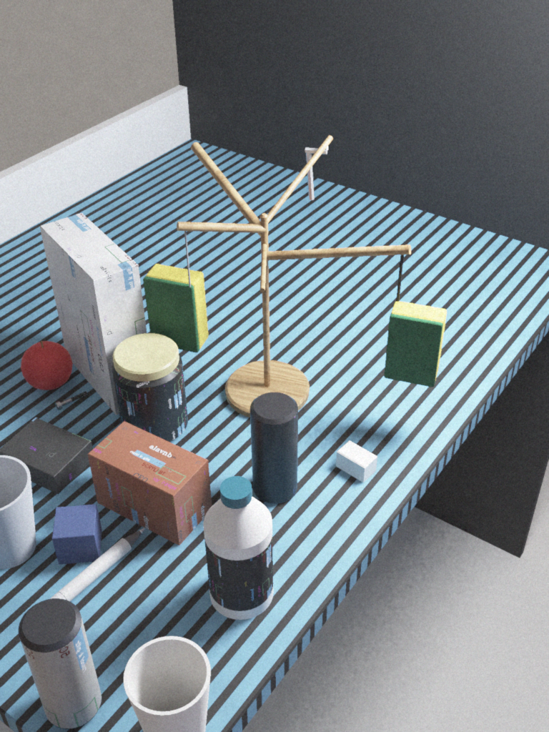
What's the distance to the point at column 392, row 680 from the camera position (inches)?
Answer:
Roughly 65.1 in
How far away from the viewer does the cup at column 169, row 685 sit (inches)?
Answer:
Roughly 31.0 in
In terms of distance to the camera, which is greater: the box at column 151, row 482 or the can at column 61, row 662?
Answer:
The box
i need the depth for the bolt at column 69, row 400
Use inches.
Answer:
Roughly 45.0 in
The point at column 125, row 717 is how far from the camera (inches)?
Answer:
Roughly 31.8 in
